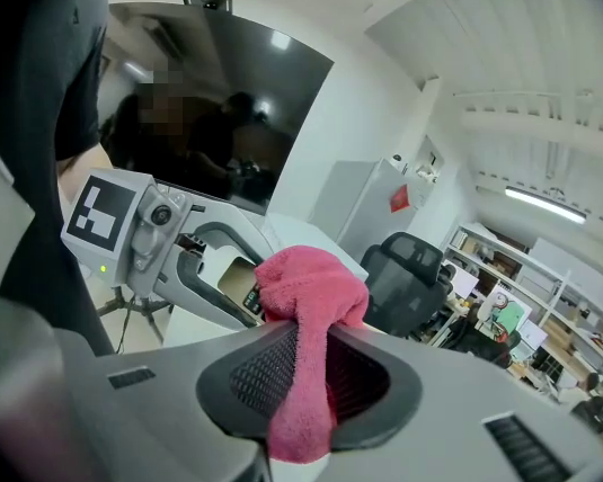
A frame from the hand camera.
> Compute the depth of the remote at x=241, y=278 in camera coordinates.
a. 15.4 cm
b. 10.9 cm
a.
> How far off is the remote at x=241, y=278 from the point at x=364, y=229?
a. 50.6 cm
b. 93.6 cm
b.
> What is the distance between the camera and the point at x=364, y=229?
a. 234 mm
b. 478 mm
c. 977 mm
c.
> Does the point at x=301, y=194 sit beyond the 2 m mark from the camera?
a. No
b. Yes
a.
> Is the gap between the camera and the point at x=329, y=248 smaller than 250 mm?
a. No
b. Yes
a.
